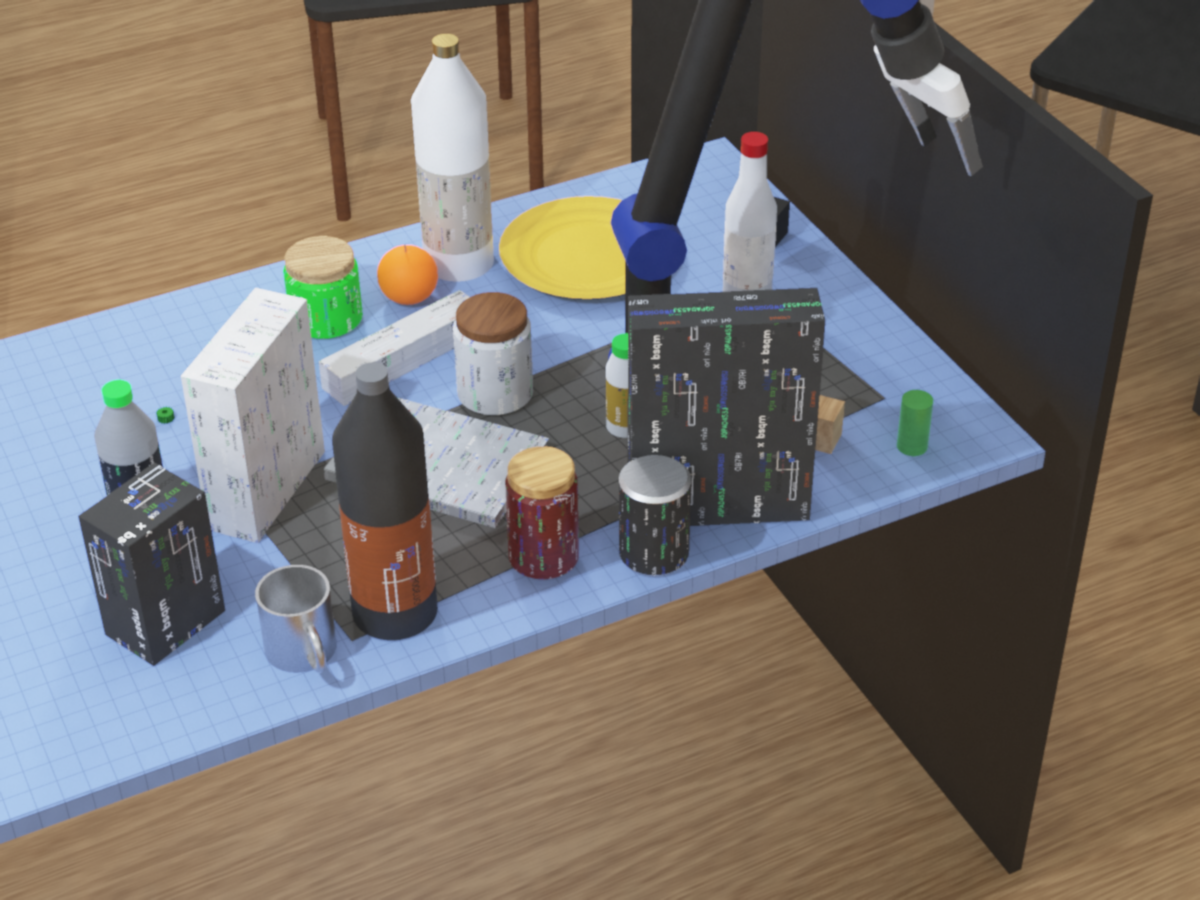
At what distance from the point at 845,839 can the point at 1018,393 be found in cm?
76.3

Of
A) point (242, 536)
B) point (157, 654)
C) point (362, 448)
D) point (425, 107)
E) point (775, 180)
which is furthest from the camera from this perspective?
point (775, 180)

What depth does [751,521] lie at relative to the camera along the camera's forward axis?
2.251 metres

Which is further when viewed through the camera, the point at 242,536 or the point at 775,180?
the point at 775,180

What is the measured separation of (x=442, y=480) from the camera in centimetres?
228.7

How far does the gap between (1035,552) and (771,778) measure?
24.93 inches

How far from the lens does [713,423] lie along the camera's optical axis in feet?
7.083

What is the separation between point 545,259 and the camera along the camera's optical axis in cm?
262.4

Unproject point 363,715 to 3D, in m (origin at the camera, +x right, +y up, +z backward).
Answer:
(-0.348, -0.390, -3.090)

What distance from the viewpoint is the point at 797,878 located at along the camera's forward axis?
2.858m

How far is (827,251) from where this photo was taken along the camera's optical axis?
264.0 cm

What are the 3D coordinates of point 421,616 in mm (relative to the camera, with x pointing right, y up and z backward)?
(-180, -168, -2120)

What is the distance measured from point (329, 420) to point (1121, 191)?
906mm

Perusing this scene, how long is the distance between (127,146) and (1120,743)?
92.81 inches

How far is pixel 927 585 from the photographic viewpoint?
2.824m

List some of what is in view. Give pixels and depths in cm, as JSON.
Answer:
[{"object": "can", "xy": [654, 515], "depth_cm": 213.5}, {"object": "mug", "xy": [296, 619], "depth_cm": 204.6}]

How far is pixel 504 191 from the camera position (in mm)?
4142

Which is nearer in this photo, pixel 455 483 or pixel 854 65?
pixel 455 483
